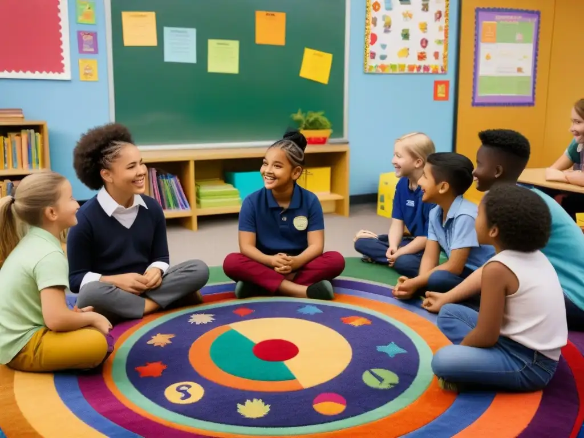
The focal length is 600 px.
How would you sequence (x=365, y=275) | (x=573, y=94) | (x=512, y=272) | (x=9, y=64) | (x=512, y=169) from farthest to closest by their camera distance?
(x=573, y=94), (x=9, y=64), (x=365, y=275), (x=512, y=169), (x=512, y=272)

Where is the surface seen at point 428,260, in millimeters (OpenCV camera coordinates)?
(579, 175, 2545)

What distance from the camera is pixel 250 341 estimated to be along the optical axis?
2086 mm

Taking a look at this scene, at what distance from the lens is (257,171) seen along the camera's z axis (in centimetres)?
435

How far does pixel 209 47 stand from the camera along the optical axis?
166 inches

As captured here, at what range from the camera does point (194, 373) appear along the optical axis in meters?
1.85

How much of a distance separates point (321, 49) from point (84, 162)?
276 cm

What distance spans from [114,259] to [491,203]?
1.42 meters

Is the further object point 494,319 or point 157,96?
point 157,96

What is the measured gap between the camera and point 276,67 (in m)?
4.47

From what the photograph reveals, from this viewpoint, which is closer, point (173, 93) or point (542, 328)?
point (542, 328)

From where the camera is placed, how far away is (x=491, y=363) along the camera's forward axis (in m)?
1.64

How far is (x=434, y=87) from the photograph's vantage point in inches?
203

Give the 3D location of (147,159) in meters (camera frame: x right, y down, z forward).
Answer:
(-0.92, -0.38, 3.82)

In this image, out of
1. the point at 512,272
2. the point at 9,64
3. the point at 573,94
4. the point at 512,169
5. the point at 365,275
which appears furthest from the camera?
the point at 573,94

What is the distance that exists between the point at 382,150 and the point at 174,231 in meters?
1.97

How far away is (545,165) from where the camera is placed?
5.71 m

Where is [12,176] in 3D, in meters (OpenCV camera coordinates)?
(-1.71, -0.26, 3.68)

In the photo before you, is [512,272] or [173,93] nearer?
[512,272]

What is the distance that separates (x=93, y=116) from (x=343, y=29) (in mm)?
1998

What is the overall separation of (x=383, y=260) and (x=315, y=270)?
24.0 inches

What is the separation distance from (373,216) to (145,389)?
3043 millimetres

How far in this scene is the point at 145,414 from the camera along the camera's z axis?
1596mm
